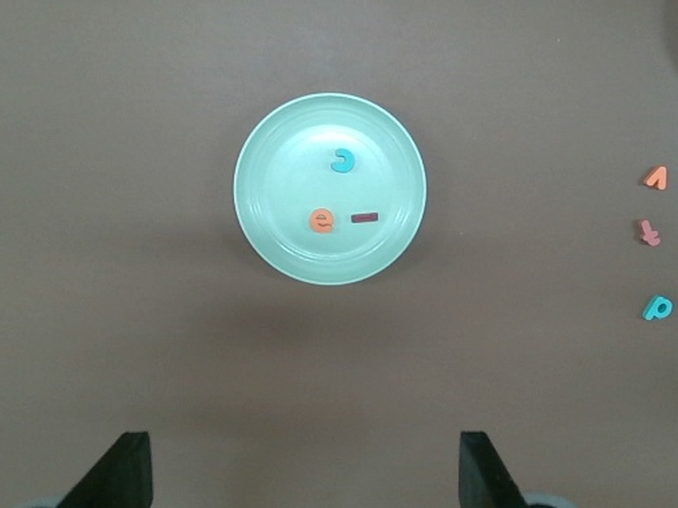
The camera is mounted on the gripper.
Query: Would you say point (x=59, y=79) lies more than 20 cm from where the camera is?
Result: Yes
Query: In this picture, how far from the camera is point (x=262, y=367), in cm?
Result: 60.3 cm from the camera.
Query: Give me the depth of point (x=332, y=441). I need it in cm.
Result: It's about 62.9 cm away.
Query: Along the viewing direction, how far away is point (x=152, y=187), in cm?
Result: Roughly 55.0 cm from the viewpoint.
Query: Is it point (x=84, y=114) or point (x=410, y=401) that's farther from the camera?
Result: I think point (x=410, y=401).
